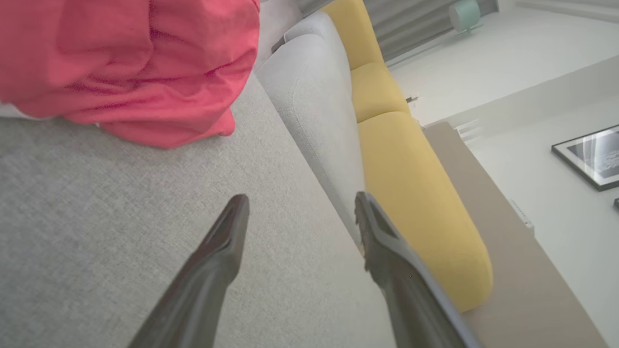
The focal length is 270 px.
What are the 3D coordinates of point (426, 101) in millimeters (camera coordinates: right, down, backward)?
(952, -592, -2249)

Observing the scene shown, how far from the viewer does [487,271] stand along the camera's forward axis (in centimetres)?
83.6

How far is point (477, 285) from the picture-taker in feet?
2.751

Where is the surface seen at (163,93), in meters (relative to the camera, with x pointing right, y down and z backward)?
(-0.088, -0.049, -0.161)

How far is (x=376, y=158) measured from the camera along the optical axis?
1.343m

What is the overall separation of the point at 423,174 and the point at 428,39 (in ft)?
10.005

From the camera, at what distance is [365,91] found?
2.071 meters

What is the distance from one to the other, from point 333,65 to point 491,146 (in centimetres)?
131.1

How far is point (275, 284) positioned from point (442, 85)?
2539mm

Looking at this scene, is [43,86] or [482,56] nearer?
[43,86]

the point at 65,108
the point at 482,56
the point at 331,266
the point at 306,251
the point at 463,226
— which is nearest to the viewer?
the point at 65,108

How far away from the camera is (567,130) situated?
170.2 cm

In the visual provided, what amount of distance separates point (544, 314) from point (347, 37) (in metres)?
2.555

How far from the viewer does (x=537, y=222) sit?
1334 millimetres

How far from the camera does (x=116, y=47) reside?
12.6 cm

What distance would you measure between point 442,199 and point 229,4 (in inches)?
39.38

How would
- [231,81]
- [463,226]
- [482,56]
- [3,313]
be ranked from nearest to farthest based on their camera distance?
[3,313] < [231,81] < [463,226] < [482,56]

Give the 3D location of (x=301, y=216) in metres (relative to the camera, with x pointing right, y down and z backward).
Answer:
(-0.010, 0.054, -0.348)

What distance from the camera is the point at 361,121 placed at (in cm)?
176.1

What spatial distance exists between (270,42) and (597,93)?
2157mm

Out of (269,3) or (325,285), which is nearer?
(325,285)

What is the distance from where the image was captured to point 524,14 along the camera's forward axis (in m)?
2.838

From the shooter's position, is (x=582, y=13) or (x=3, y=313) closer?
(x=3, y=313)
